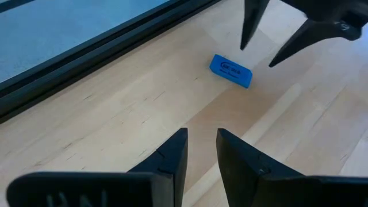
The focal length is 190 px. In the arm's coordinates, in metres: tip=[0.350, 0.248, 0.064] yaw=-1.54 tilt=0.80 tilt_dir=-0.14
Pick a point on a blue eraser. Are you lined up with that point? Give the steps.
Blue eraser: pixel (230, 70)
Spot straight below the gripper: (184, 156)
Gap right in the image ≈ 0.050 m
Gap up in the image ≈ 0.094 m
Image right, in the arm's axes = (cos(yaw), sin(yaw)) = (cos(-1.54), sin(-1.54)) = (0.031, -1.000)
Image up, in the arm's axes = (-sin(yaw), cos(yaw)) = (1.000, 0.031)
Move = gap right × image right + gap up × image up = 0.050 × (0.031, -1.000) + 0.094 × (1.000, 0.031) = (0.096, -0.047) m
Goal = tip + move = (0.350, 0.248) + (0.096, -0.047) = (0.446, 0.201) m
Distance to move = √(0.096² + (-0.047)²) = 0.107 m
Lined up (within 0.02 m)? 0.107 ≥ 0.02, so no
